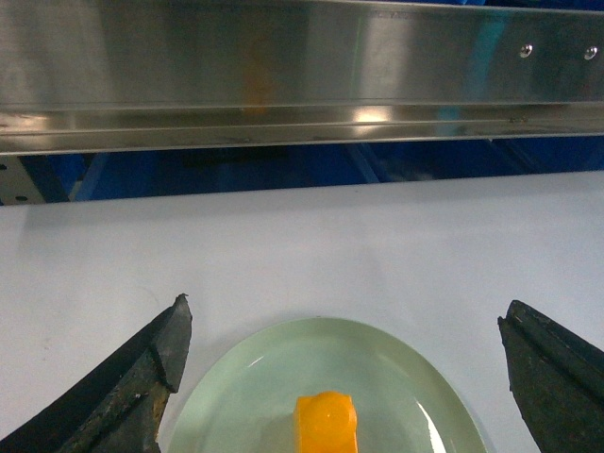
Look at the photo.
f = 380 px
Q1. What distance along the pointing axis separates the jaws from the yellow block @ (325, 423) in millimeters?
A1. 40

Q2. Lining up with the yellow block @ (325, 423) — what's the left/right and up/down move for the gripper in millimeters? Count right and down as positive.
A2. +0, +107

